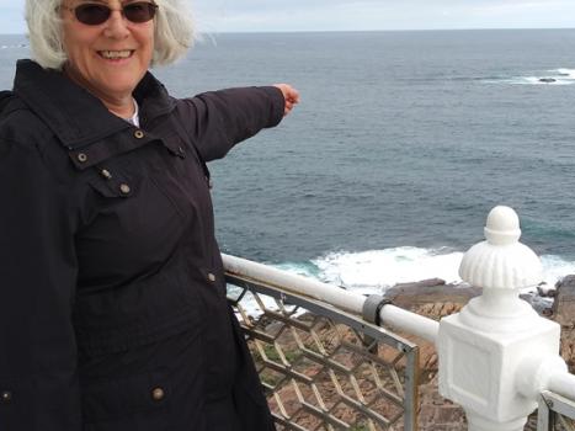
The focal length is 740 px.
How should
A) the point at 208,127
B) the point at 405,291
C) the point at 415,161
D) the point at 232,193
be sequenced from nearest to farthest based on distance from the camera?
the point at 208,127 → the point at 405,291 → the point at 232,193 → the point at 415,161

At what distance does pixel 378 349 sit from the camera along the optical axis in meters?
2.90

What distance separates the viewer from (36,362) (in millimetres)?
2187

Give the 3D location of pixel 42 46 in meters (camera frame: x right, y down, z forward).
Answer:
(-0.77, -0.53, 2.33)

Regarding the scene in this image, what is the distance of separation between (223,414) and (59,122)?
1.22 meters

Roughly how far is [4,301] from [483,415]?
4.72 feet

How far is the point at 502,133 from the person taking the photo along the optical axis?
58.1 metres

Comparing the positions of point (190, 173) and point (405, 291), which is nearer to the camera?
point (190, 173)

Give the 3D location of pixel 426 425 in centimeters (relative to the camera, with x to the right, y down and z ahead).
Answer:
(214, 323, 1133)

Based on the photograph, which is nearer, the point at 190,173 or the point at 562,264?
the point at 190,173

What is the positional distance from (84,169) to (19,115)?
0.25m

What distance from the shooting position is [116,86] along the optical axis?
2.49m

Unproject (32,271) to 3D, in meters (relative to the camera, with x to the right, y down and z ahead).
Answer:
(-0.73, 0.16, 2.14)

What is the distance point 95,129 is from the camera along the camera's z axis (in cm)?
233

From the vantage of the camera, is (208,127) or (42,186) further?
(208,127)

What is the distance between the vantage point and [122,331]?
2.40 m

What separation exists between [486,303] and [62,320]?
1258 millimetres

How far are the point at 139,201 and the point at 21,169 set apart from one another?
1.23ft

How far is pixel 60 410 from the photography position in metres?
2.24

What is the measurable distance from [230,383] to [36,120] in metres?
1.19

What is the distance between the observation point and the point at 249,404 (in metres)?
2.83

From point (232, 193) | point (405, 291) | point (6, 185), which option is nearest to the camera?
point (6, 185)

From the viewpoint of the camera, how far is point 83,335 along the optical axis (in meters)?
2.38
